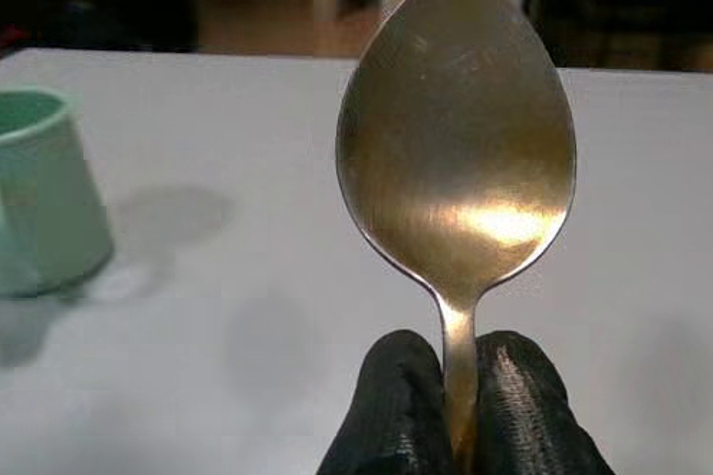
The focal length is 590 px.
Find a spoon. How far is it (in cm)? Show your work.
Pixel: (454, 150)
Edge pixels: (373, 246), (576, 154)
Apparent span = sqrt((576 - 373)^2 + (246 - 154)^2) = 223 px
Physical span: about 4.4 cm
Depth = focal length * physical span / apparent span = 590 * 4.4 / 223 = 11.6 cm
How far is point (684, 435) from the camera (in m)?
0.22
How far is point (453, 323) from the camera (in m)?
0.11
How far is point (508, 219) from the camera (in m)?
0.11
